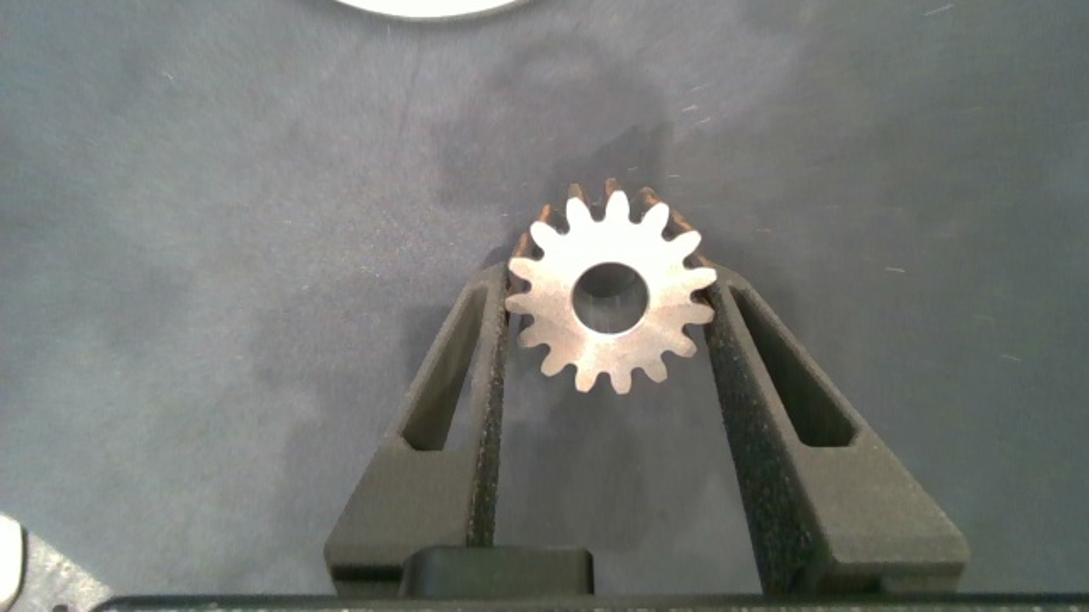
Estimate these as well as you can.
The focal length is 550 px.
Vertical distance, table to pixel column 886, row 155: 0 millimetres
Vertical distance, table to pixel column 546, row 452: 0 millimetres
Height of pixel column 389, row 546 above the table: 100 millimetres
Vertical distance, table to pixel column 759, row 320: 56 millimetres
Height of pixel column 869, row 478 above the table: 89 millimetres
